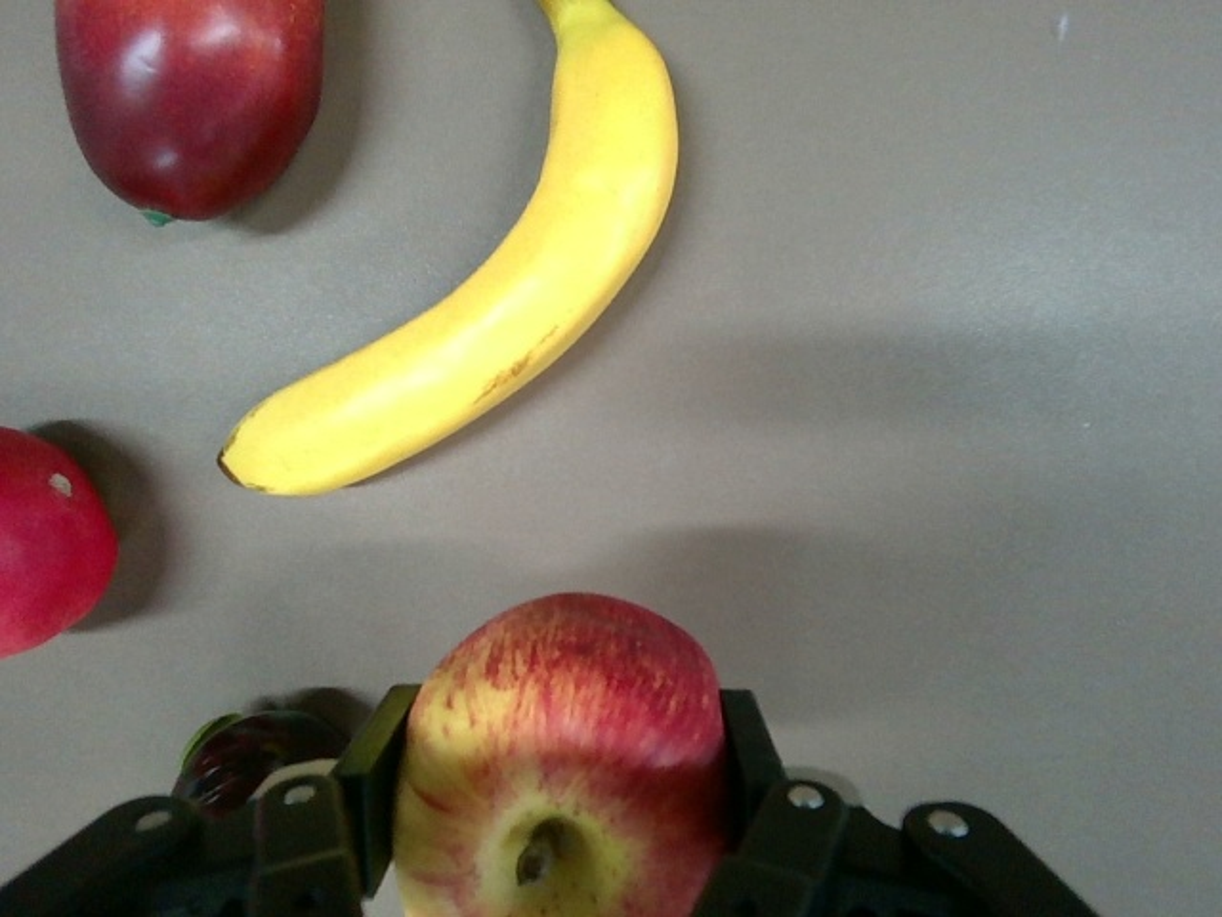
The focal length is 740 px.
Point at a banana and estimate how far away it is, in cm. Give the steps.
Position in the image: (401, 392)
Opposite edges: (335, 488), (651, 43)
Span in the image = sqrt((651 - 335)^2 + (488 - 43)^2) = 546 px
Actual span: about 16.2 cm
Distance = focal length * actual span / span in the image = 740 * 16.2 / 546 = 22.0 cm
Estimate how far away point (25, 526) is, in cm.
21.4
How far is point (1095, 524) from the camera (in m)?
0.25
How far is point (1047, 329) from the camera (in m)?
0.24
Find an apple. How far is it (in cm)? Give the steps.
Position in the image: (562, 774)
Opposite edges: (405, 754), (724, 754)
Span in the image = 724 - 405 = 319 px
Actual span: about 5.7 cm
Distance = focal length * actual span / span in the image = 740 * 5.7 / 319 = 13.2 cm
